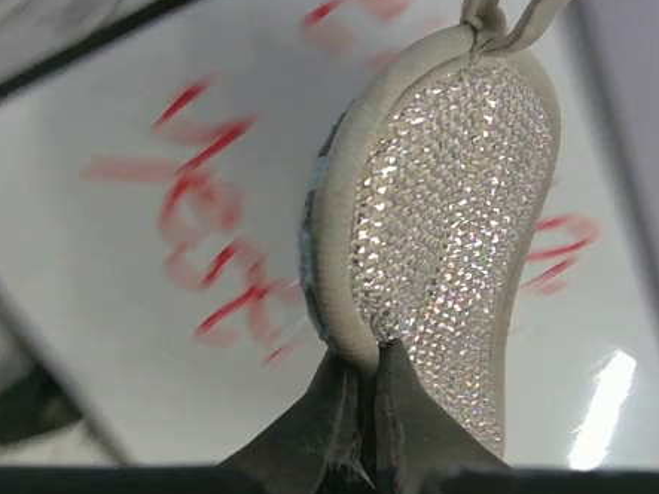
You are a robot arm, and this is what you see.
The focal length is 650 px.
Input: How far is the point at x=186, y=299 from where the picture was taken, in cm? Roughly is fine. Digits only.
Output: 22
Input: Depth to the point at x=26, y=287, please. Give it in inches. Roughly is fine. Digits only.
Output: 9
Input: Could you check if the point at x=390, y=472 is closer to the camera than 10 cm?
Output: yes
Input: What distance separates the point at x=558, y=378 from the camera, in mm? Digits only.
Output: 235
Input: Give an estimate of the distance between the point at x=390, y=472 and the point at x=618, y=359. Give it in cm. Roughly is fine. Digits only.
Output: 19
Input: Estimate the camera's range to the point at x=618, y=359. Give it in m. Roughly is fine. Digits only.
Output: 0.23
